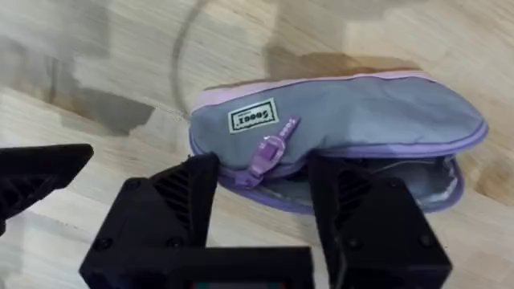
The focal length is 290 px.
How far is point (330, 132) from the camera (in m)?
0.21
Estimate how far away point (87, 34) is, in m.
0.26
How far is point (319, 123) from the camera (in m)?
0.22
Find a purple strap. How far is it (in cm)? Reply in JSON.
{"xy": [268, 155], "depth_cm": 19.9}
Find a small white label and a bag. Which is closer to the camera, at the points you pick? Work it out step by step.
Small white label: pixel (254, 116), depth ≈ 23.2 cm
Bag: pixel (384, 120), depth ≈ 21.0 cm
Depths: 21.0 < 23.2
Closer: bag
